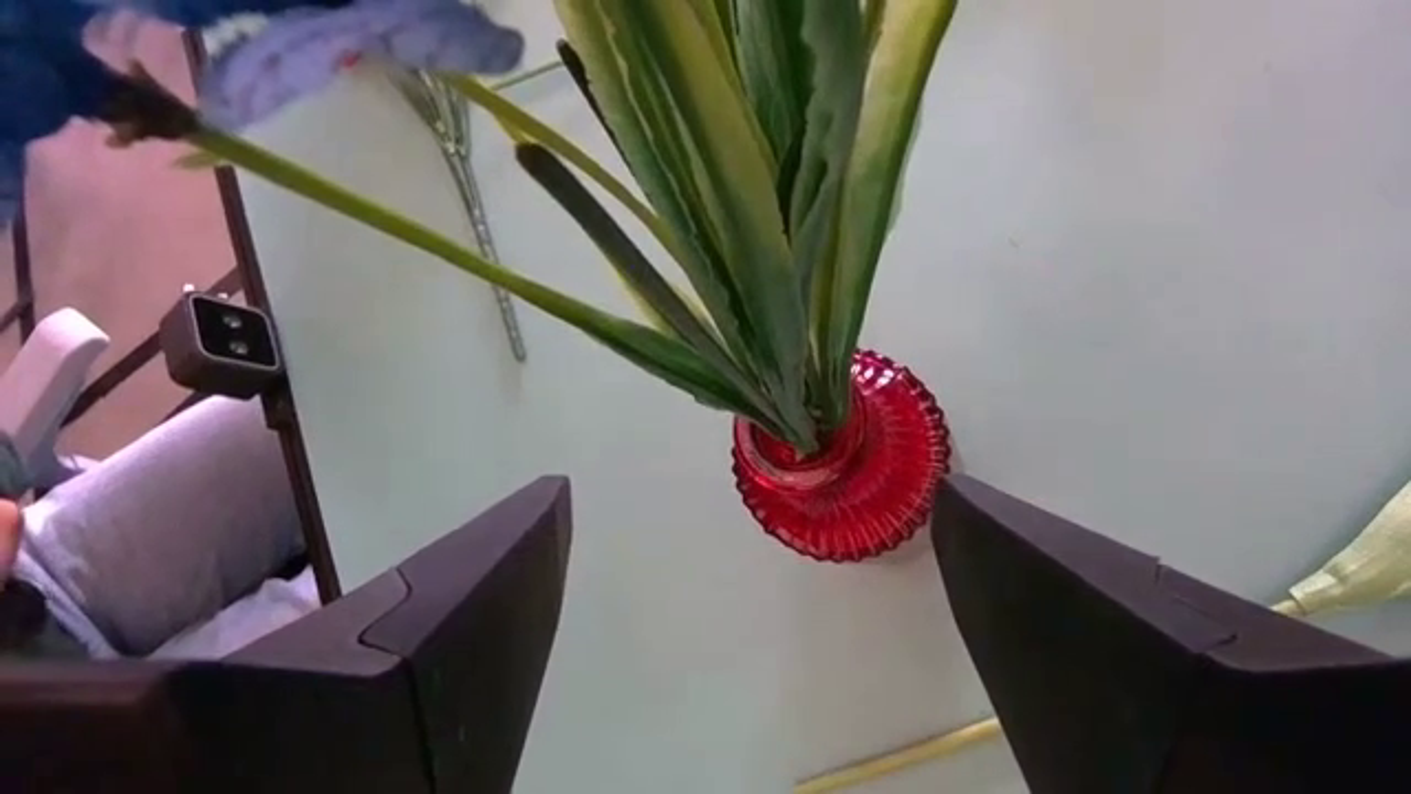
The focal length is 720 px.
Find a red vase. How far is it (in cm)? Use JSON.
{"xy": [841, 499], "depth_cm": 17.0}
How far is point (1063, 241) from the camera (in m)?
0.27
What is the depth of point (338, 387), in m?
0.39
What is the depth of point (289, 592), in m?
0.64
